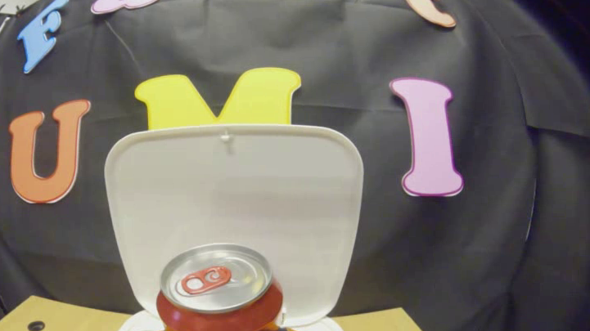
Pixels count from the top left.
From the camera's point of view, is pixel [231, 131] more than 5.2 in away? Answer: yes
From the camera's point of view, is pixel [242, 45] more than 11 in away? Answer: yes
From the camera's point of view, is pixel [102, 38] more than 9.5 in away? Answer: yes
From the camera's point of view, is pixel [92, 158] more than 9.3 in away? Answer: yes
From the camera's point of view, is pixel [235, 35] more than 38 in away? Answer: no
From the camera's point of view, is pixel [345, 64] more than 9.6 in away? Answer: yes
